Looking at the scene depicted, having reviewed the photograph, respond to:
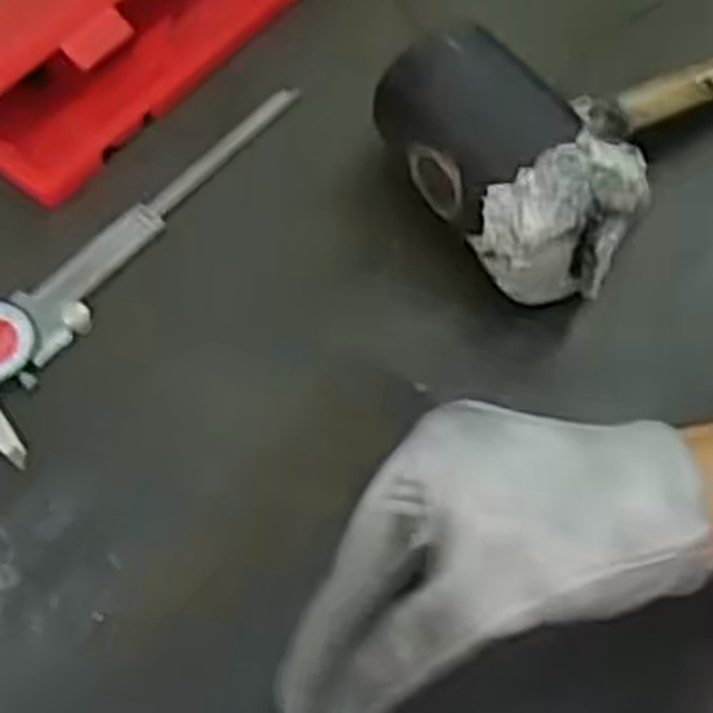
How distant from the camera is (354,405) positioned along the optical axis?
18.43 inches

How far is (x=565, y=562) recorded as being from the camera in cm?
31.3

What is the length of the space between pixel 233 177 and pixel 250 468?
0.469 feet

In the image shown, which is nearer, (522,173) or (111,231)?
(522,173)

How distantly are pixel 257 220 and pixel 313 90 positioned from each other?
0.267 ft

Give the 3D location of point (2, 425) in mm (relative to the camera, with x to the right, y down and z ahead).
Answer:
(-142, 28, 450)

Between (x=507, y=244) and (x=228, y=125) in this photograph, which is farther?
(x=228, y=125)

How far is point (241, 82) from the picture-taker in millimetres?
540

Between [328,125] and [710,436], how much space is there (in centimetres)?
26.2

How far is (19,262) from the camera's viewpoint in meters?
0.483

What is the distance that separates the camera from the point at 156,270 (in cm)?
48.8

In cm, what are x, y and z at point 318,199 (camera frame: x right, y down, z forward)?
(-1.8, -7.3, 52.1)

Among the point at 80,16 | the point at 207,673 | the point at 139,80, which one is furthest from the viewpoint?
the point at 139,80

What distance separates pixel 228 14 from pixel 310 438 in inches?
9.03

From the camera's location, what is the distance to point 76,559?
43.2cm

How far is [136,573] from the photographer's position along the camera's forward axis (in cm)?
43.3

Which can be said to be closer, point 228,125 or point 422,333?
point 422,333

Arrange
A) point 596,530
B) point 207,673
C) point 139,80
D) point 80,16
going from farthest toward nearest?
point 139,80, point 80,16, point 207,673, point 596,530

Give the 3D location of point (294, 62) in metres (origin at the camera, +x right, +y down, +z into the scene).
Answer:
(-0.031, -0.146, 0.549)

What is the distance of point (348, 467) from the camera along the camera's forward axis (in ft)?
1.497

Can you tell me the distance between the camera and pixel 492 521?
1.039 ft

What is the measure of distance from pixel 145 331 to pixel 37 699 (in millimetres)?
151

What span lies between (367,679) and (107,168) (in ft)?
0.920
